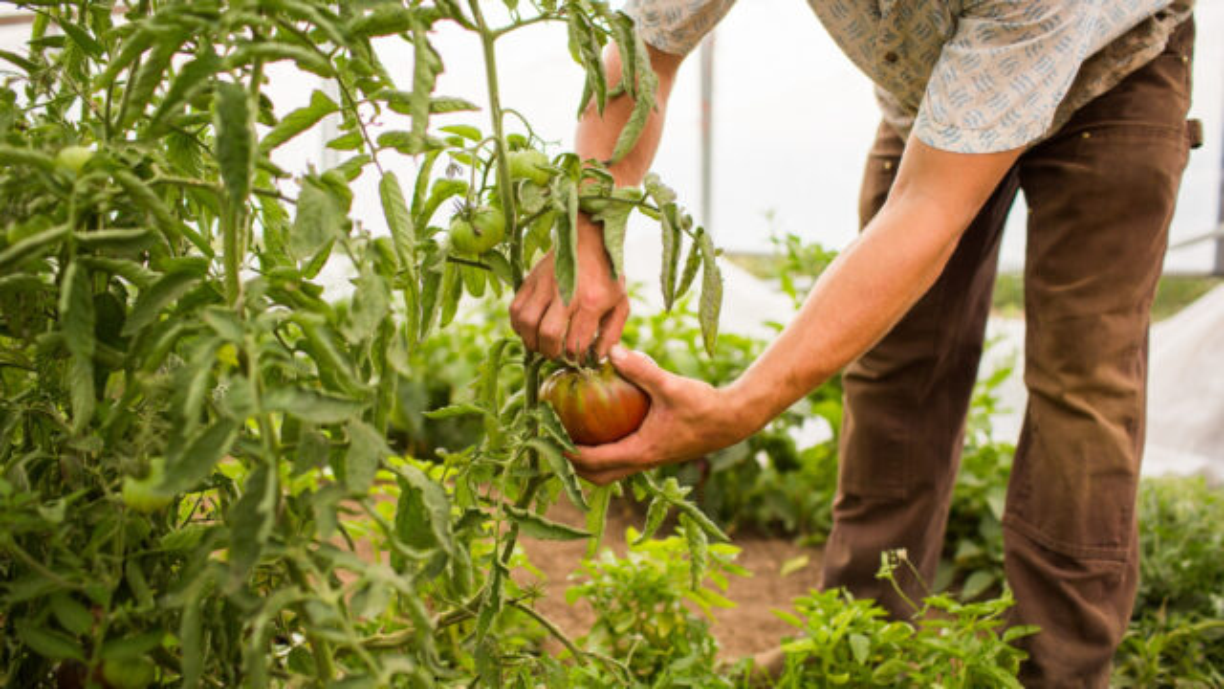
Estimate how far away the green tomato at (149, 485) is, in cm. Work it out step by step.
Edges: (150, 460), (164, 508)
Physical size ≈ 3.5 cm
Apparent size = √((164 − 150)² + (508 − 460)²) = 50 px
Focal length ≈ 940 px
Depth = focal length × physical size ÷ apparent size = 940 × 3.5 ÷ 50 = 65.8 cm
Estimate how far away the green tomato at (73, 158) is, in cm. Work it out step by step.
Edges: (55, 158), (92, 158)
Physical size ≈ 2.5 cm
Apparent size = 92 − 55 = 37 px
Depth = focal length × physical size ÷ apparent size = 940 × 2.5 ÷ 37 = 63.5 cm
